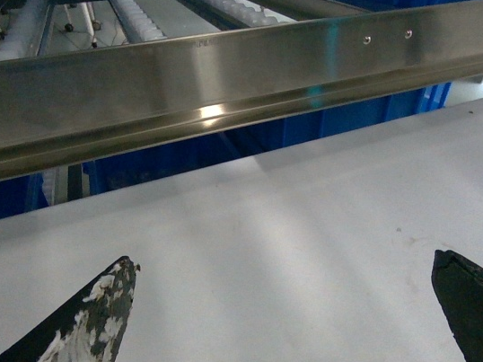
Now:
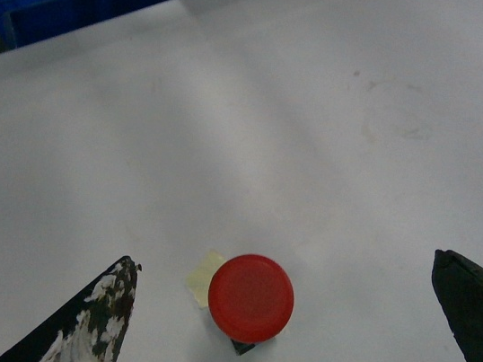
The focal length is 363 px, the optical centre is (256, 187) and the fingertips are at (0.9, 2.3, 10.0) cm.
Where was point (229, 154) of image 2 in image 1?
[296, 293]
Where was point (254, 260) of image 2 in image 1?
out of view
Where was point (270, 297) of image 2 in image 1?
out of view
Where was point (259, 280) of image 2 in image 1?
out of view
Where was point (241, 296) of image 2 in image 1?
out of view
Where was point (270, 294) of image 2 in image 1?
out of view
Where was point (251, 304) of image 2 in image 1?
out of view
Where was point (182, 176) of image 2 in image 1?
[257, 309]
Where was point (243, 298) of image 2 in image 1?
out of view
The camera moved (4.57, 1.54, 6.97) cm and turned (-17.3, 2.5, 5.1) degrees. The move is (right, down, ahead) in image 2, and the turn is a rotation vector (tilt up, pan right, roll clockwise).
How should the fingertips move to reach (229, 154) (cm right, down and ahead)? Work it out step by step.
In image 1: (296, 293)
Lens distortion: small
Corrected for the turn = (296, 293) rotated by (17.3, -2.5, -5.1) degrees = (283, 177)
Parallax in x = 283 − 229 = 54 px
Pixels from centre = 283 − 256 = 27 px
Depth = (focal length × move right − pixels from centre × move ahead) ÷ parallax = (363 × 4.57 − 27 × 6.97) ÷ 54 = (1658.91 − 188.19) ÷ 54 = 1470.72 ÷ 54 = 27.2 cm
Right of the camera = (x − centre x) × depth ÷ focal length = (229 − 256) × 27.2 ÷ 363 = -2.0 cm
Down from the camera = (y − centre y) × depth ÷ focal length = (154 − 187) × 27.2 ÷ 363 = -2.5 cm
Offset = (right, down, depth) − fingertips = (-2.0, -2.5, 27.2) − (0.9, 2.3, 10.0) = (-2.9, -4.8, 17.2) cm
If I closed now, would that point be between the fingertips? no
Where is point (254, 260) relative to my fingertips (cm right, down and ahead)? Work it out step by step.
In image 1: out of view, so can't triangulate
Depth ≈ 16.5 cm
Right of the camera = (x − centre x) × depth ÷ focal length = (254 − 256) × 16.5 ÷ 363 = -0.1 cm
Down from the camera = (y − centre y) × depth ÷ focal length = (260 − 187) × 16.5 ÷ 363 = 3.3 cm
Offset = (right, down, depth) − fingertips = (-0.1, 3.3, 16.5) − (0.9, 2.3, 10.0) = (-1.0, 1.0, 6.5) cm
If I closed now, would that point be between the fingertips? no
